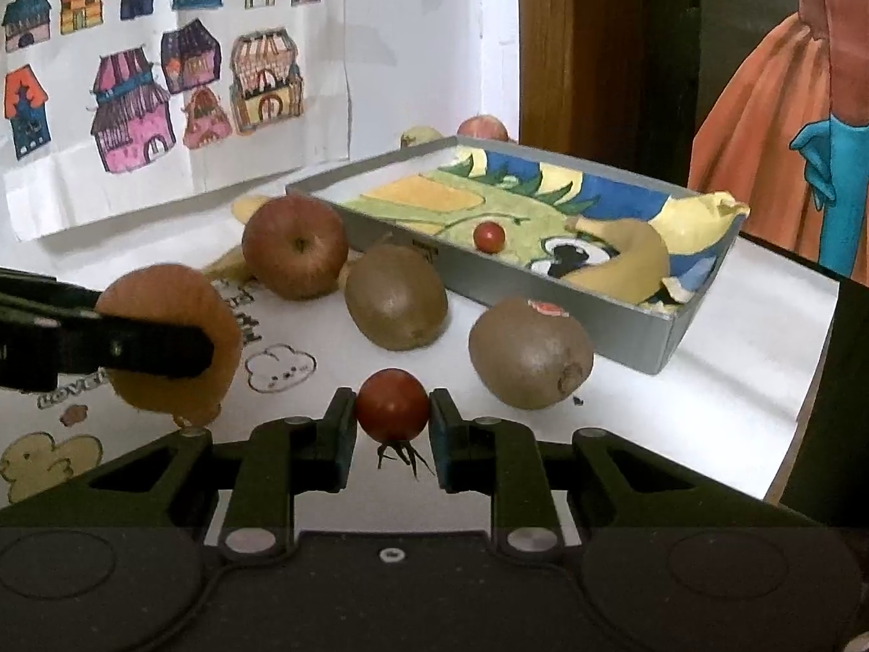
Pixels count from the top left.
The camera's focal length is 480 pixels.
Operator: Determine the physical width of the reddish apple at <295, 242>. Round it.
Robot: Roughly 3 in.
Operator: whats closer to the camera the reddish apple at <295, 242> or the shallow grey tray
Robot: The shallow grey tray.
Operator: So how far away from us is the banana at <635, 274> in this picture? Round it.
Robot: Roughly 11 in.
